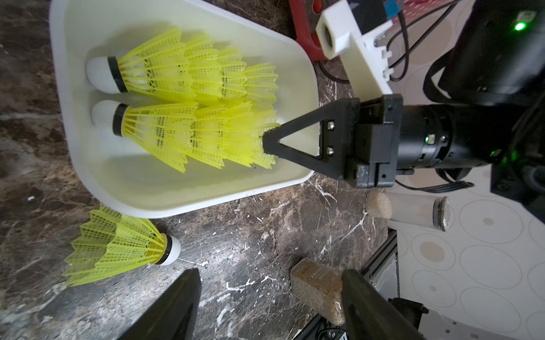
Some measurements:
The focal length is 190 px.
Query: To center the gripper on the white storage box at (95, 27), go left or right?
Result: left
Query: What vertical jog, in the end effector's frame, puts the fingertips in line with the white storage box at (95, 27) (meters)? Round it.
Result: 0.11 meters up
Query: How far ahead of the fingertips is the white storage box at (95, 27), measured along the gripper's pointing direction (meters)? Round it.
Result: 0.11 meters
